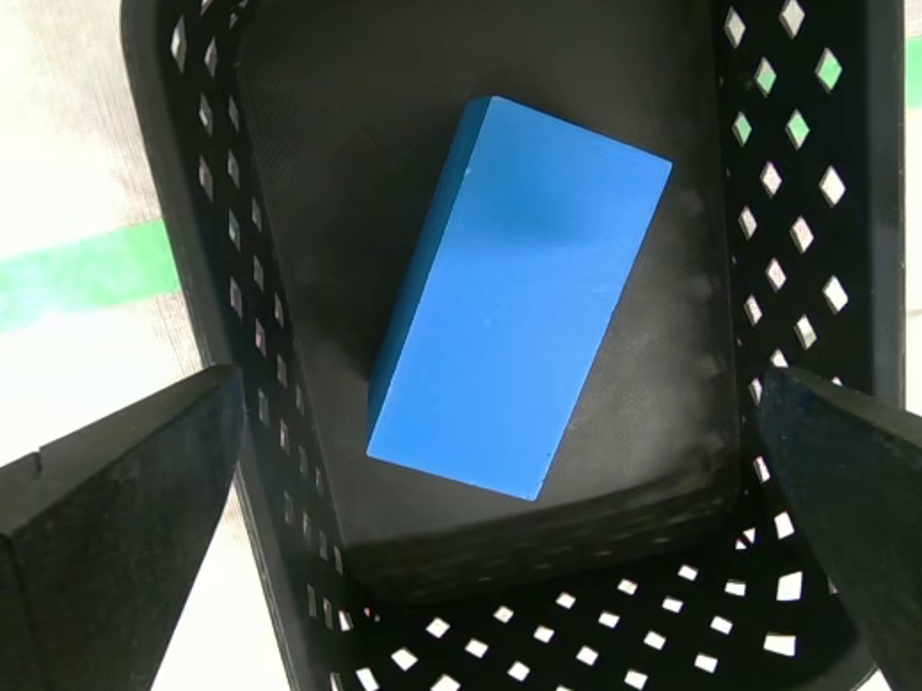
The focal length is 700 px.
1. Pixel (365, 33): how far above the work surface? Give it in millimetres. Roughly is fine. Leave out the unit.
0
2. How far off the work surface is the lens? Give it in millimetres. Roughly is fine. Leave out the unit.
182
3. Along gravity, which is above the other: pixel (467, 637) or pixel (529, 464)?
pixel (529, 464)
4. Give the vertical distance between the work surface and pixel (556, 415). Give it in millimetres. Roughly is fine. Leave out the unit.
44
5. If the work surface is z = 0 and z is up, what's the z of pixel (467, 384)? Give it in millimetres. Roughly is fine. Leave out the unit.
44
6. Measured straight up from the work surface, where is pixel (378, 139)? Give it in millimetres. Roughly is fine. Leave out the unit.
0
